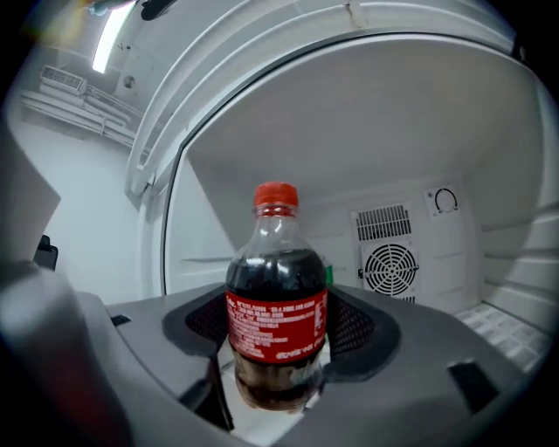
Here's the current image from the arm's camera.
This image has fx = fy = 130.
The real-world distance between the round fan grille seen at (389, 269) and the fridge seen at (262, 131) is approximately 23.8 cm.
In camera coordinates, the dark cola bottle seen at (277, 298) has a depth of 5.6 cm.
Between the fridge seen at (262, 131) and the round fan grille seen at (389, 269), the greater distance from the camera belongs to the round fan grille.
